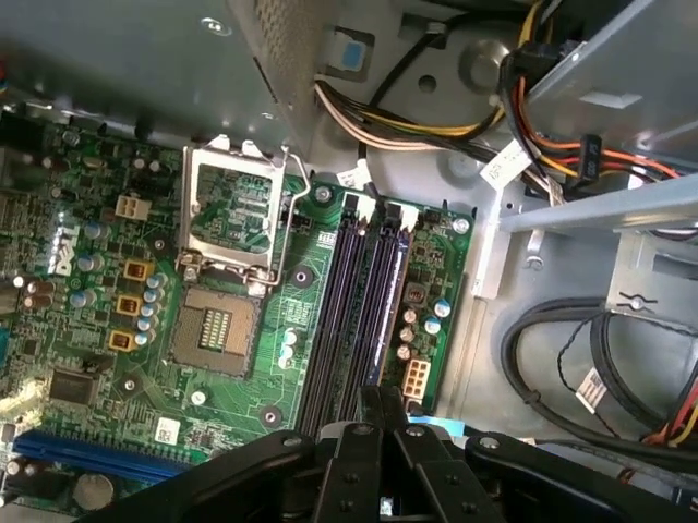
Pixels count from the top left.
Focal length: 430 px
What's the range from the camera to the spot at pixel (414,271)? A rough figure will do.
9 in.
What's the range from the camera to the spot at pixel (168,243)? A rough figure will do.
9 in.
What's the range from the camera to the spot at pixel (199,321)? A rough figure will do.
9 in.
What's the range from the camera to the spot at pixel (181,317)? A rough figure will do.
9 in.
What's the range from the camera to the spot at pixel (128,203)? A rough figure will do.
8 in.
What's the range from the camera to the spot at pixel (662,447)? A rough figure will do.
8 in.
